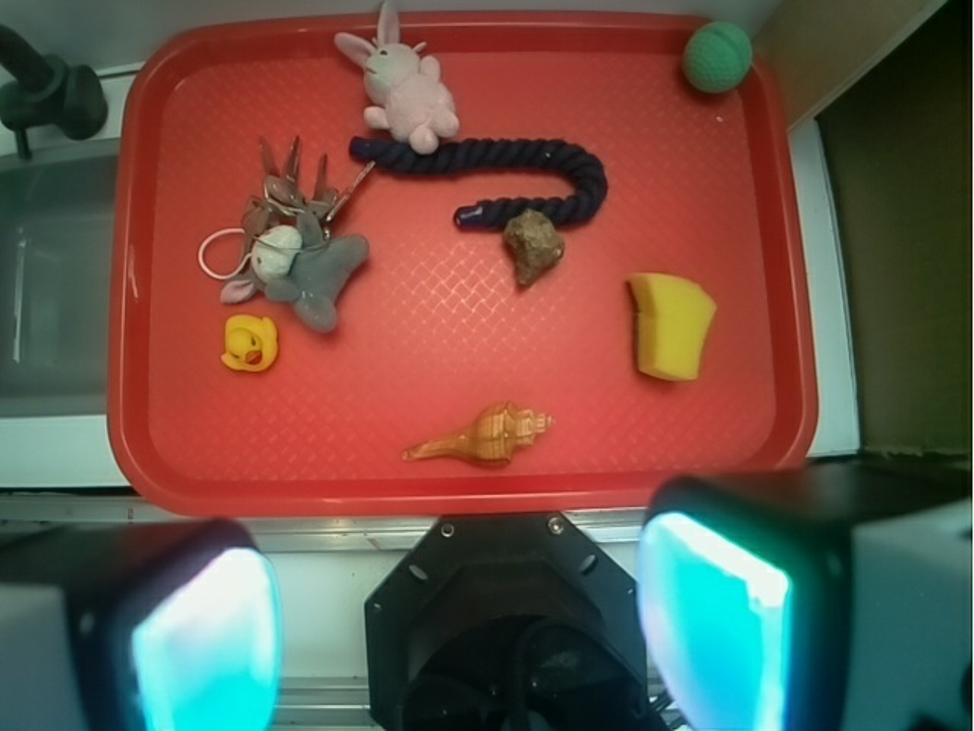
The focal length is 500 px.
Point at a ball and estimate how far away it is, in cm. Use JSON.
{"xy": [719, 54], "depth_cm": 27.6}
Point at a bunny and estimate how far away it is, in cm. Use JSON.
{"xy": [414, 107], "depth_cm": 27.2}
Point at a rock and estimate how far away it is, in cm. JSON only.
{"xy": [533, 236], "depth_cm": 26.5}
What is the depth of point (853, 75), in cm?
23.2
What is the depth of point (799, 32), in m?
0.262
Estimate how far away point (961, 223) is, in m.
0.223
